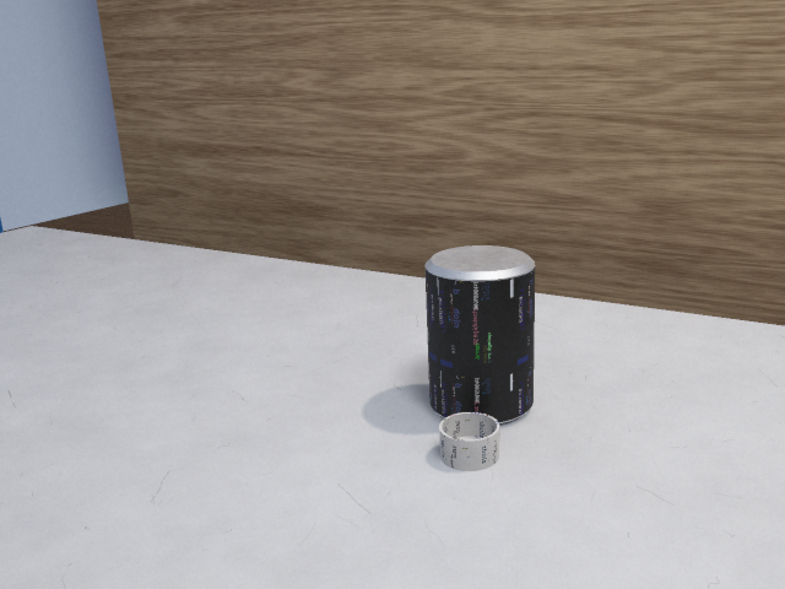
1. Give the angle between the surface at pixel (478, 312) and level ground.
About 90°.
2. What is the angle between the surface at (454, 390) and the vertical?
About 0°.
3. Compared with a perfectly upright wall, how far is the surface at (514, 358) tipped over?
About 0°.
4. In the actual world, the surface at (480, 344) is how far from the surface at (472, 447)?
About 0.069 m.
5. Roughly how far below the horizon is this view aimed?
About 18°.
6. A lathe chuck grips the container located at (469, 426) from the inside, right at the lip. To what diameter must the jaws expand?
About 0.034 m.
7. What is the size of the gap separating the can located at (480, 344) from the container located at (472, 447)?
About 0.014 m.
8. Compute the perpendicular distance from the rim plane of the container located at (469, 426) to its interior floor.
About 0.017 m.
